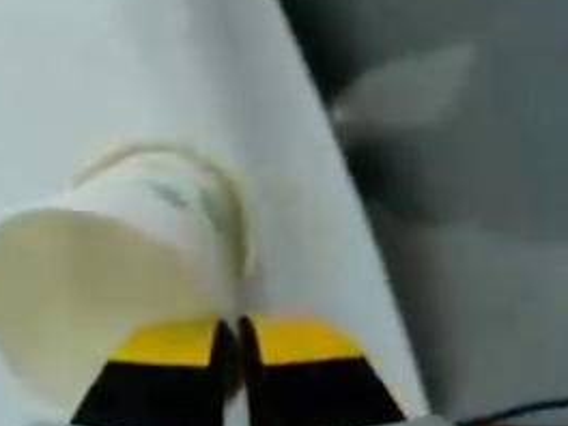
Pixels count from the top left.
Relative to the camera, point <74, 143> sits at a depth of 24 cm.
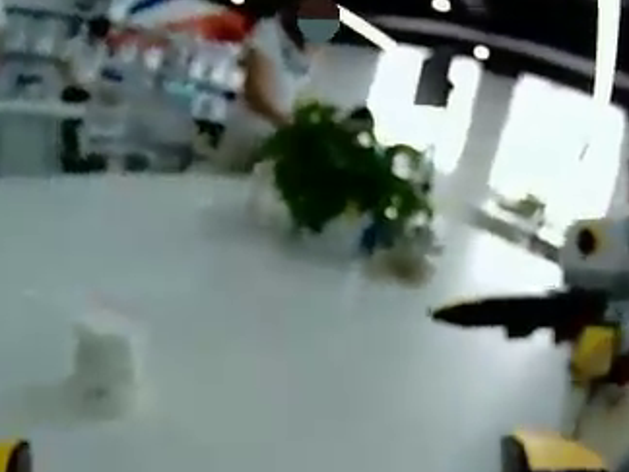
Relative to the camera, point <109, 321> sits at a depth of 31 cm.
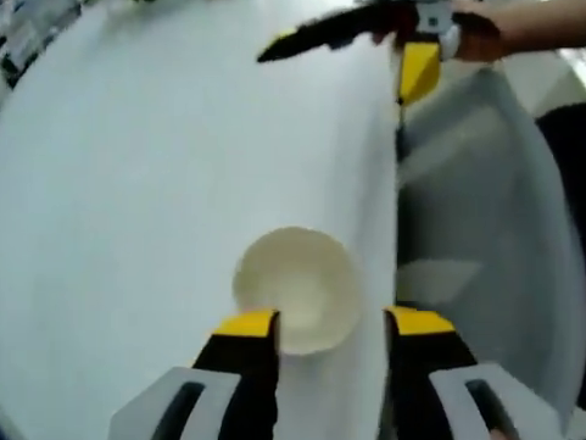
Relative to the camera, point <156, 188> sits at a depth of 28 cm.
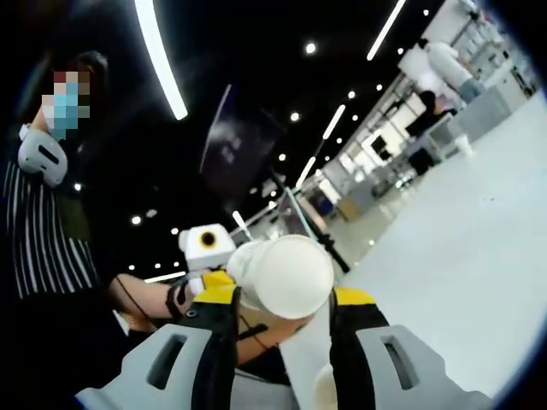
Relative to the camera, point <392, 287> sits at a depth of 35 cm.
